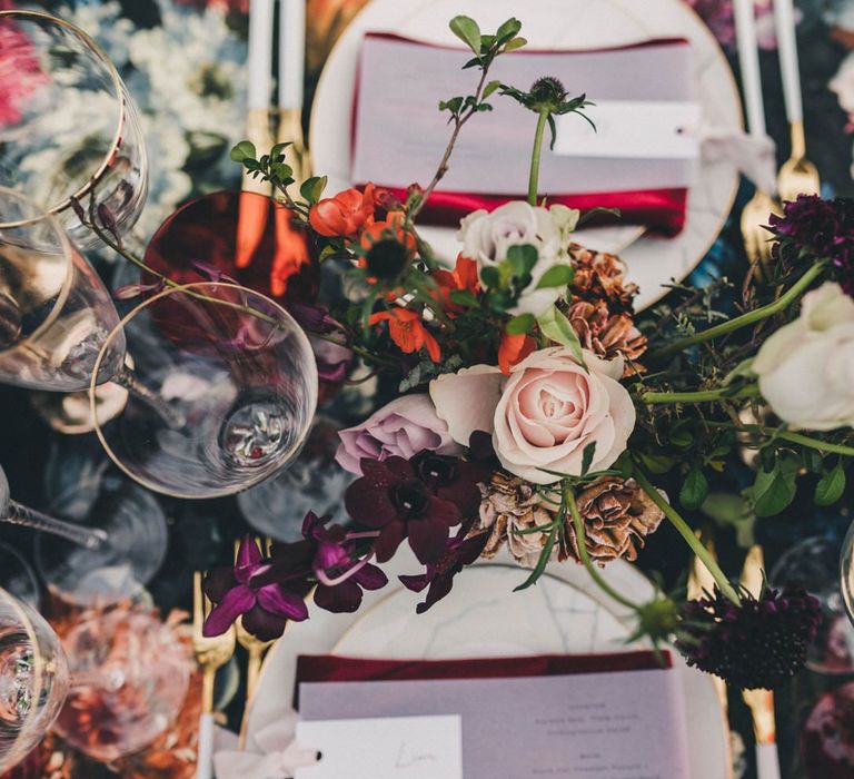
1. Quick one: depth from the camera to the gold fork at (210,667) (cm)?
47.2 centimetres
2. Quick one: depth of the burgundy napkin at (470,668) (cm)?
45.6 centimetres
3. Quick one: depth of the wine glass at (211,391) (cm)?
45.6 centimetres
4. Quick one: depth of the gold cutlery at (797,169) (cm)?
51.1 centimetres
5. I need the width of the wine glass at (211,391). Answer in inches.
3.2 inches
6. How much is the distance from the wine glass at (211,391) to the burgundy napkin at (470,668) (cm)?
15.0 centimetres
